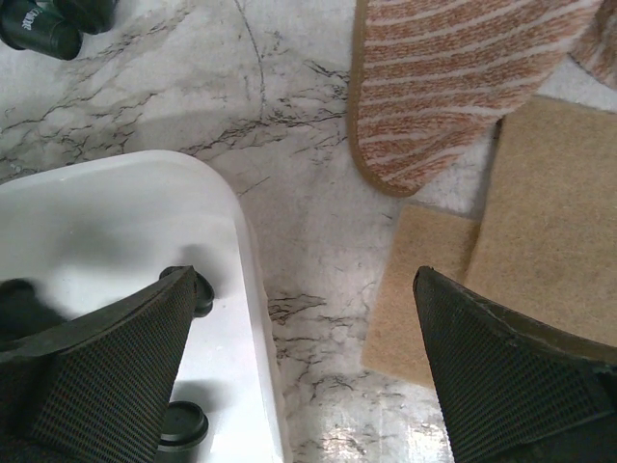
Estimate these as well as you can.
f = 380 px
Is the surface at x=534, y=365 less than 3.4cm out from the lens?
no

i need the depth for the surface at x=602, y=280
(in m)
Estimated at 0.200m.

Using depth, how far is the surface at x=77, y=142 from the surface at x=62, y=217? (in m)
Looks like 0.061m.

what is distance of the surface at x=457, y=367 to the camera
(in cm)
Around 10.7cm.

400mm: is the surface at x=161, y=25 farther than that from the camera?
no

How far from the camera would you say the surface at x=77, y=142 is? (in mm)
Maybe 263mm.

